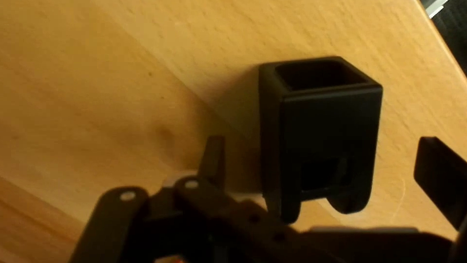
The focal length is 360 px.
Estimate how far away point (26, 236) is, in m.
0.20
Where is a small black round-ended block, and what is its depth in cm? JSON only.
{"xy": [321, 97], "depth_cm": 14.6}
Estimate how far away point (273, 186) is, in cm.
17.5
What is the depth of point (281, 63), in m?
0.18
